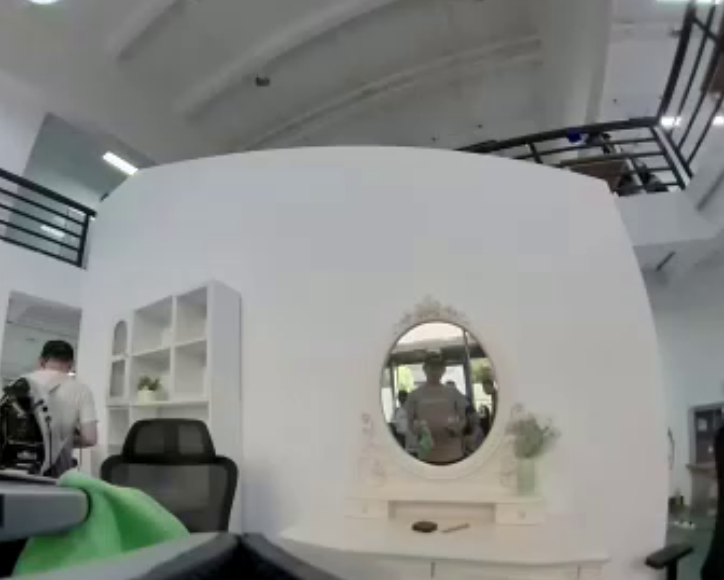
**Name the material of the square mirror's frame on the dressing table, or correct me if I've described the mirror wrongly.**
The mirror is oval, not square.

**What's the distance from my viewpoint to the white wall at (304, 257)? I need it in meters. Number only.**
1.72

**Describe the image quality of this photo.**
The picture is rather soft and low in detail, with wide-angle distortion that makes straight edges look curved.

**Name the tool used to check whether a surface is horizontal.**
A spirit level

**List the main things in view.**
Dressing table, oval mirror, shelves, office chair, green cloth, person, railings

